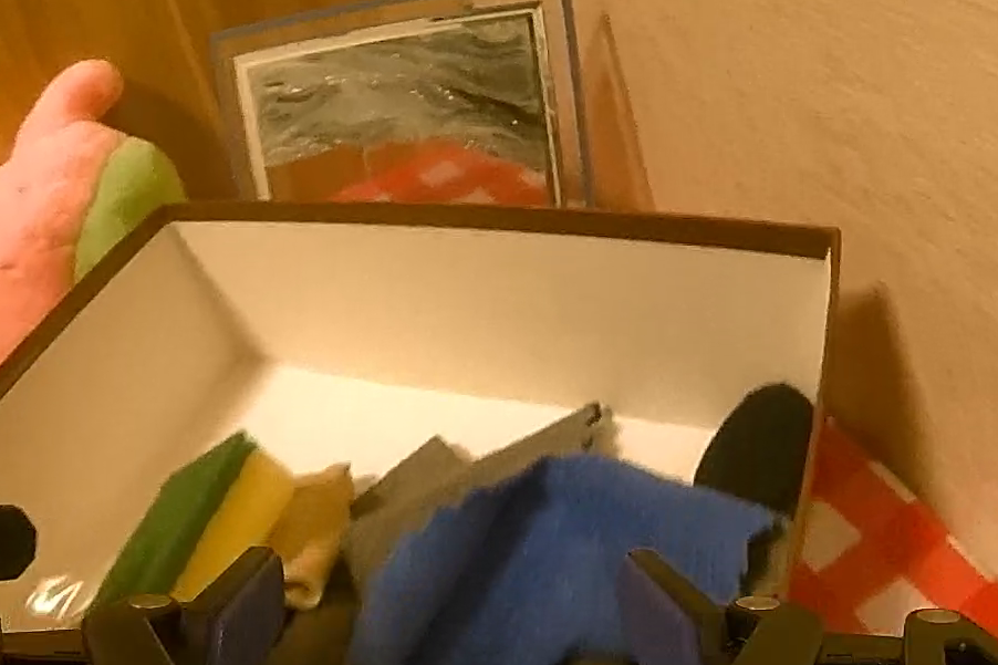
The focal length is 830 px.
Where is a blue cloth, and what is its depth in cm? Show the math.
Location: (505, 586)
Edge pixels: (352, 661), (721, 494)
Span in pixels = √((721 − 352)² + (661 − 494)²) = 405 px
Actual span ≈ 13.1 cm
Distance = focal length × actual span / span in pixels = 830 × 13.1 / 405 = 26.8 cm
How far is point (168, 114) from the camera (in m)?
0.542
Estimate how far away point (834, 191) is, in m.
0.303
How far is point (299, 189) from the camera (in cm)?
47.9
